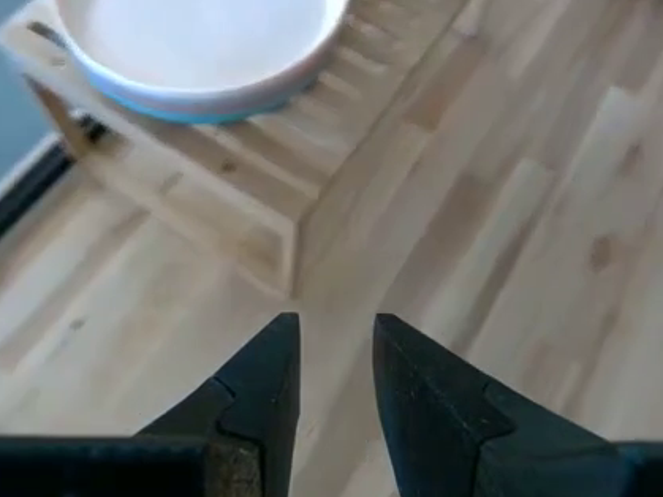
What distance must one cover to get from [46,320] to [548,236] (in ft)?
1.542

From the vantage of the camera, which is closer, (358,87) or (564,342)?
(358,87)

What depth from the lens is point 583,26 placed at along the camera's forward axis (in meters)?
0.618

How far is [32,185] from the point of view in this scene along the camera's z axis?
18.33 inches

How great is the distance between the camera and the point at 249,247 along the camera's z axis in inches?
18.69

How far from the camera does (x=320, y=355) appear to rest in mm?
443

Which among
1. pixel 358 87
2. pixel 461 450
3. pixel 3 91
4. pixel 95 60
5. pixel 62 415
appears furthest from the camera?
pixel 3 91

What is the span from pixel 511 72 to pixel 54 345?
544 millimetres

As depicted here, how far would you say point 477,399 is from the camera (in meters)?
0.070

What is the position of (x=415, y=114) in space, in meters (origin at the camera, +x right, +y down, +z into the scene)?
(0.088, -0.142, 0.549)

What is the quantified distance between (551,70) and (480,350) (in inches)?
13.30

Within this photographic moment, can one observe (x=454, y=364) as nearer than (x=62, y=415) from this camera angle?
Yes

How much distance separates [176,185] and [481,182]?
0.995ft

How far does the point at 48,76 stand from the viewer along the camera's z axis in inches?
13.14

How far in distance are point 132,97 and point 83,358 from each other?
0.247m

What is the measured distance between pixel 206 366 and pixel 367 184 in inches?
9.12

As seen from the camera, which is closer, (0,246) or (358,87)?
(358,87)

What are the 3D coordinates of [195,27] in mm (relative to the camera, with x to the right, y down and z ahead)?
(-87, -140, 319)

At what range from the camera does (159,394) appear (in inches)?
16.45

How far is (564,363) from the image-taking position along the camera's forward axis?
1.511ft

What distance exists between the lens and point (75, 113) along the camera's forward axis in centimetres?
48.7

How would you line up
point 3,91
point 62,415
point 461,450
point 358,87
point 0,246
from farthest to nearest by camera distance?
point 3,91 → point 0,246 → point 62,415 → point 358,87 → point 461,450

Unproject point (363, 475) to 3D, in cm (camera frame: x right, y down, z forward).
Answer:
(2.5, 18.1, 41.0)
